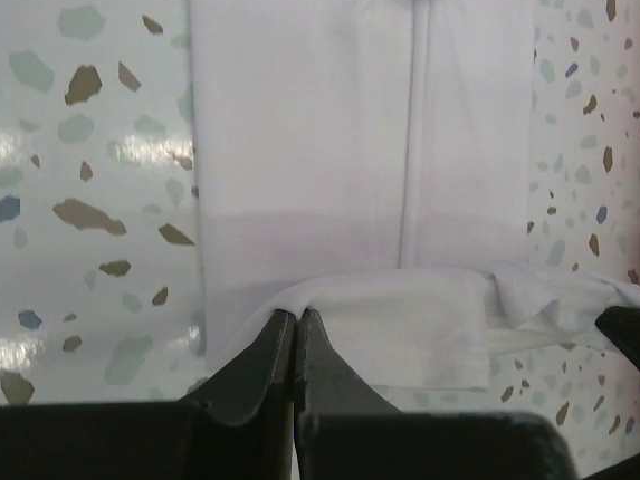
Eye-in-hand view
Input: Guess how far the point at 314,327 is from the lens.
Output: I'd say 4.7 in.
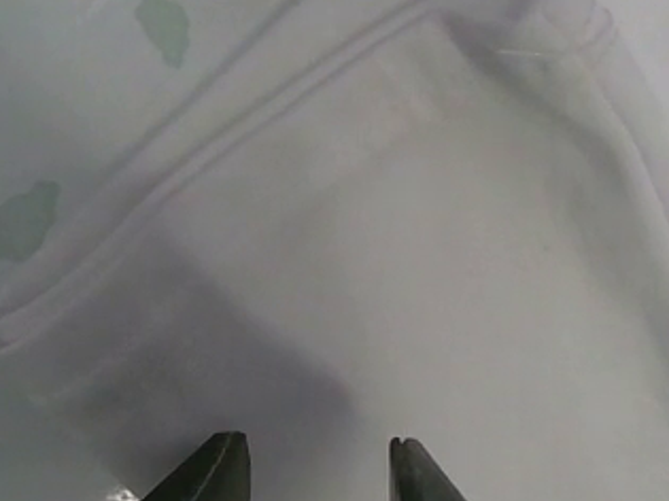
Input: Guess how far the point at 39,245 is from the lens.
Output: I'd say 5.6 in.
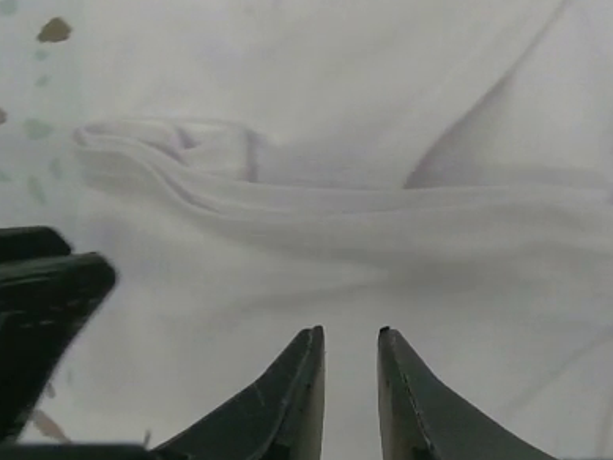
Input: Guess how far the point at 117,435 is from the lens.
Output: I'd say 11.9 in.
